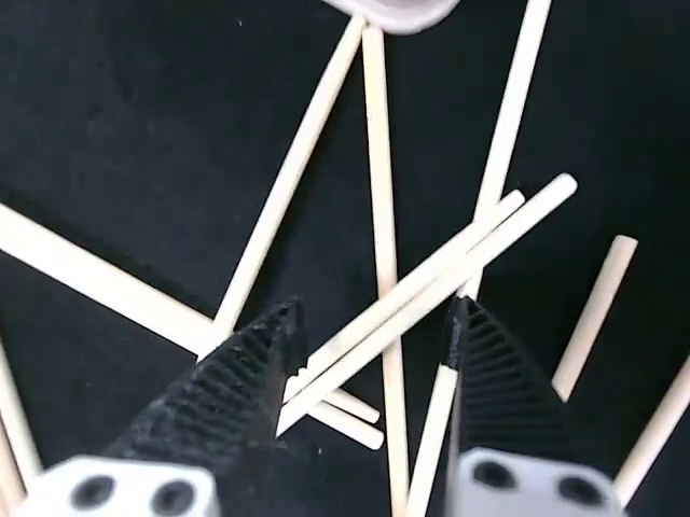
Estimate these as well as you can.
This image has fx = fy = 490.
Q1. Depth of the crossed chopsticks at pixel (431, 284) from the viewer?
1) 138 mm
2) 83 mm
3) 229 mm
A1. 1

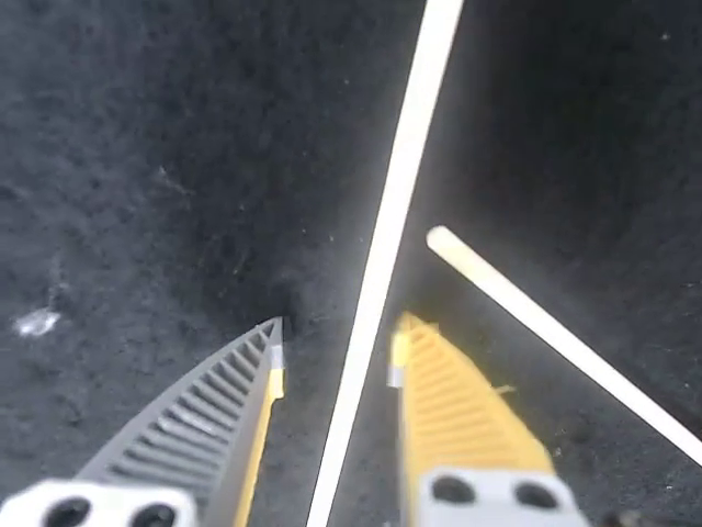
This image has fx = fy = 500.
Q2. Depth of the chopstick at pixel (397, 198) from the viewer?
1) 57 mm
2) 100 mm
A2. 2

